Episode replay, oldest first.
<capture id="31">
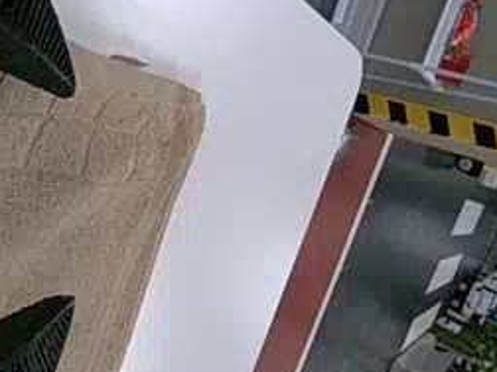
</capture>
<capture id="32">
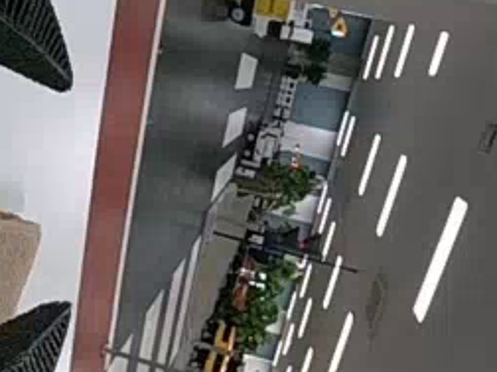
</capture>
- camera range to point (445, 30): 2.46m
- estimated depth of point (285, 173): 9.55m
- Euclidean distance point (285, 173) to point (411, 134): 3.61m
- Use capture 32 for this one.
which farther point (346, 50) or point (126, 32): Point (346, 50)
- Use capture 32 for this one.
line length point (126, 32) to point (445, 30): 1.84m
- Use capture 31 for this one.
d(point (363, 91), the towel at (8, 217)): 2.01m
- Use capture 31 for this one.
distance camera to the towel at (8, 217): 0.21m
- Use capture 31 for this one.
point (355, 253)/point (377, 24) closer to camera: Point (377, 24)
